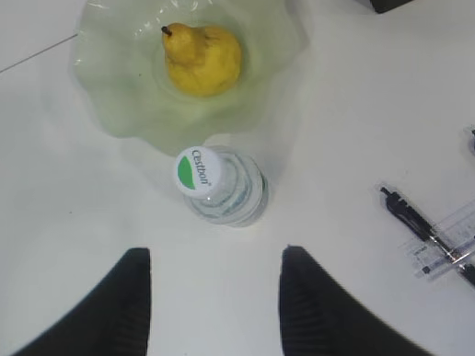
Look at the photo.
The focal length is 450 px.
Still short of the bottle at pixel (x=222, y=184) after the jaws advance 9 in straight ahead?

no

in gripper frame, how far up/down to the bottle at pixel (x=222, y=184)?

1.5 in down

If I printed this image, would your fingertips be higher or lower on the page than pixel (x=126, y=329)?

higher

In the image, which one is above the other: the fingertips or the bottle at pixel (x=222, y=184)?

the bottle at pixel (x=222, y=184)

